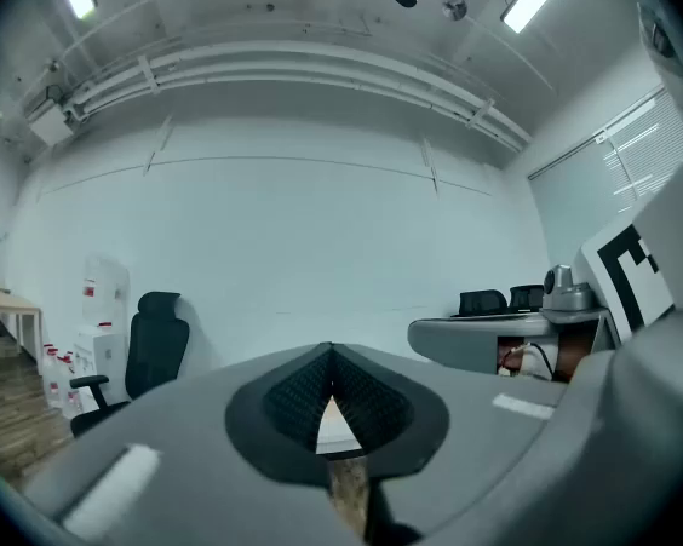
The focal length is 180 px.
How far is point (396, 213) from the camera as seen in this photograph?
50.40 inches

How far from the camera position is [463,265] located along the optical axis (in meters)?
1.343

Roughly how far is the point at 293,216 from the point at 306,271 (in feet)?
1.226

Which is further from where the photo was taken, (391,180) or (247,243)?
(391,180)

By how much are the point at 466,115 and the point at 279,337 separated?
2482 millimetres

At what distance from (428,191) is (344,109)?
1126mm

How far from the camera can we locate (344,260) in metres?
1.144

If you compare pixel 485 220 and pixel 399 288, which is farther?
pixel 485 220

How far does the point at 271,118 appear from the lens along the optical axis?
46.38 inches

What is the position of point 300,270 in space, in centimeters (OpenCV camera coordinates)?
(-24.3, -1.3, 107.8)

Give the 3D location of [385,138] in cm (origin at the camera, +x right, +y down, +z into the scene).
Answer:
(41.7, -121.9, 139.4)

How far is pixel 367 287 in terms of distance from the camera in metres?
1.149

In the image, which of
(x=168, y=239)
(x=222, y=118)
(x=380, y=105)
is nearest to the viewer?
(x=168, y=239)

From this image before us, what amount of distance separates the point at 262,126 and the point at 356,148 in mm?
815

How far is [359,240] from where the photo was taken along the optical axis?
1185mm

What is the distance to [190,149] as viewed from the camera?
99.3 cm

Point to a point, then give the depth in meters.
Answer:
[332,354], 0.104 meters

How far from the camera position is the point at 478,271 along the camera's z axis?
1374 millimetres
